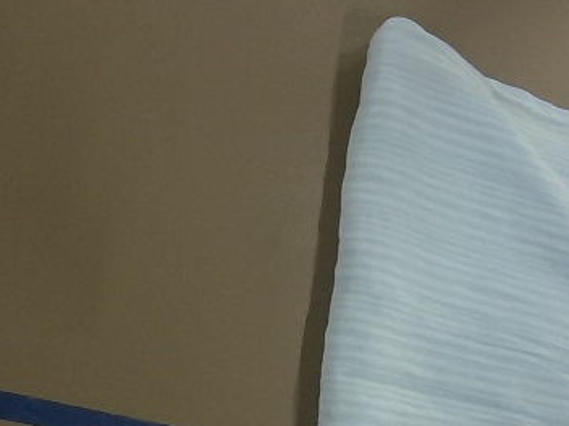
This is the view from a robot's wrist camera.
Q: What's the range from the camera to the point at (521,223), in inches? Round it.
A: Approximately 14 inches.
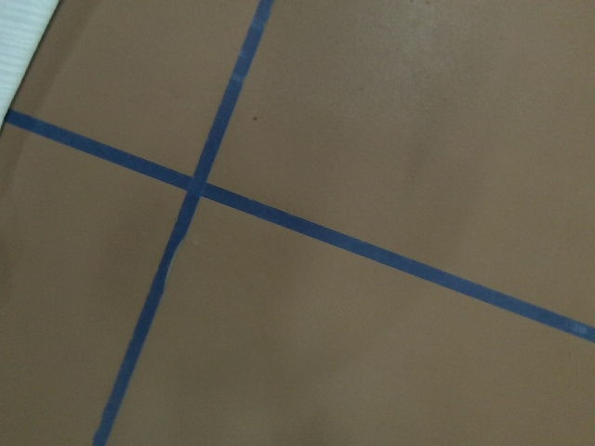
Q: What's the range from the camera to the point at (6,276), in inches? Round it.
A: Approximately 12 inches.
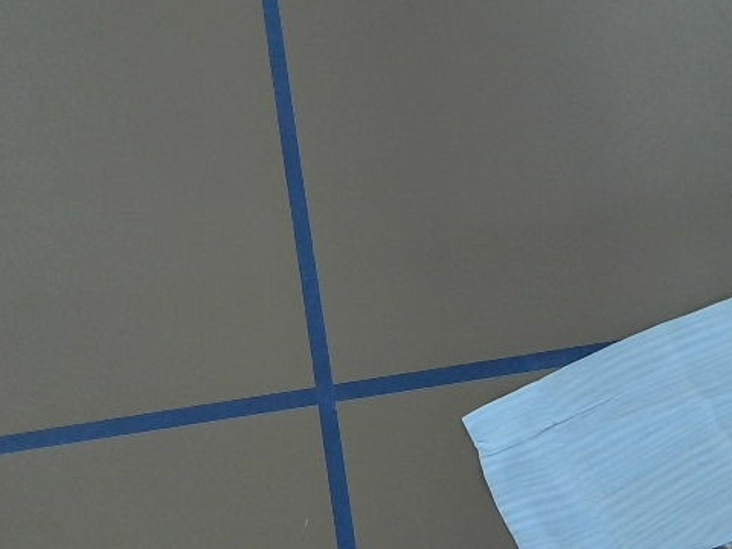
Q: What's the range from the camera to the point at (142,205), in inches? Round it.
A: Approximately 17 inches.
